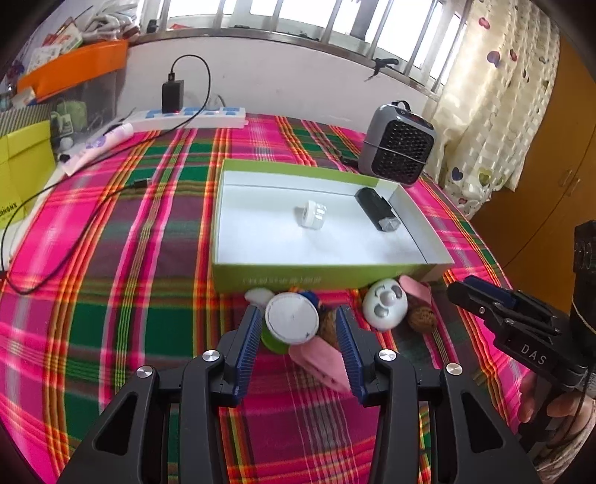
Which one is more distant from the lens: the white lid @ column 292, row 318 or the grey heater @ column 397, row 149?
Probably the grey heater.
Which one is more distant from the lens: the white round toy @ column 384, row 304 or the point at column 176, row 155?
Probably the point at column 176, row 155.
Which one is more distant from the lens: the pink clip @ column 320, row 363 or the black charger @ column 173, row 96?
Probably the black charger.
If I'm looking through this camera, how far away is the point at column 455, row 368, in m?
Depth: 0.063 m.
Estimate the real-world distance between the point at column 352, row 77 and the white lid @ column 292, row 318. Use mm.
My estimate is 645 mm.
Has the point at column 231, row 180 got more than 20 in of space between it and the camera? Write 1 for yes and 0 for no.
0
